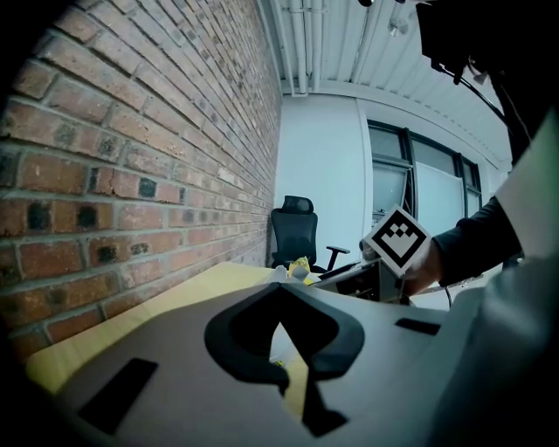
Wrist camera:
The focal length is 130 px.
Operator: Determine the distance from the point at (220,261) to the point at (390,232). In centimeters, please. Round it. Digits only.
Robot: 56
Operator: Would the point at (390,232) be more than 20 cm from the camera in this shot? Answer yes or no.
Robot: no
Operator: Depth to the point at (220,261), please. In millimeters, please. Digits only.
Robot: 517
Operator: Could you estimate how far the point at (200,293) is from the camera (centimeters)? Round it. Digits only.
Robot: 28
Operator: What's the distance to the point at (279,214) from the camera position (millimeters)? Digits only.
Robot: 1241
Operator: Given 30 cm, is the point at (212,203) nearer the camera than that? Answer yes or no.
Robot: no
